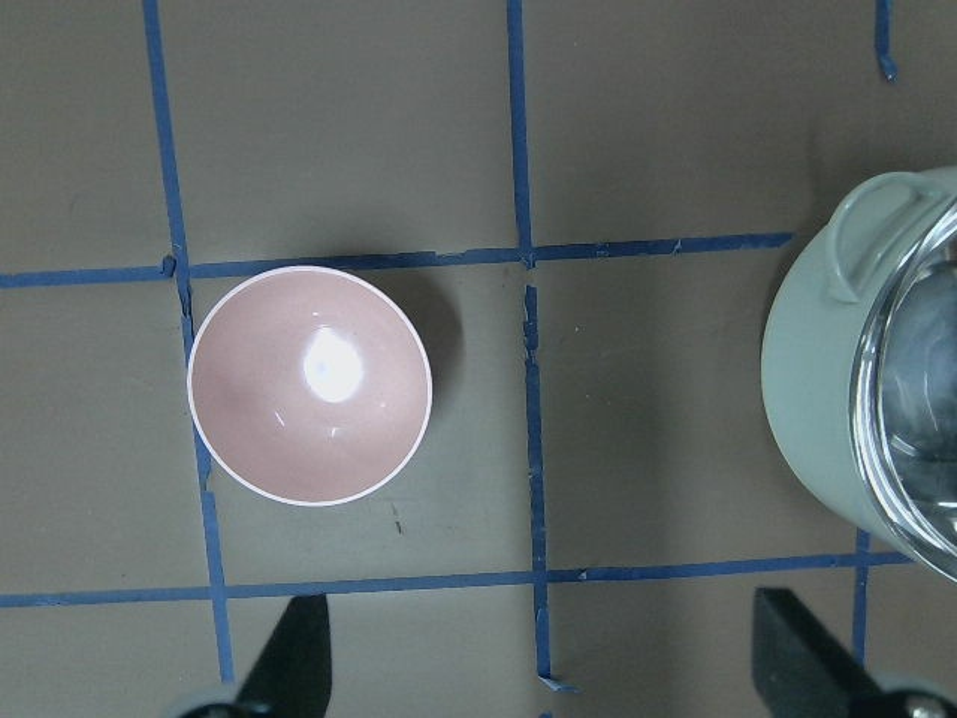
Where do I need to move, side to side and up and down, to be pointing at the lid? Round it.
Aligning the claw with the lid in the end effector's frame takes 0.26 metres to the right and 0.02 metres up.
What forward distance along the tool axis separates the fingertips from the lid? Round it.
Only counting the approach direction, the lid is forward of the fingertip plane by 0.30 metres.
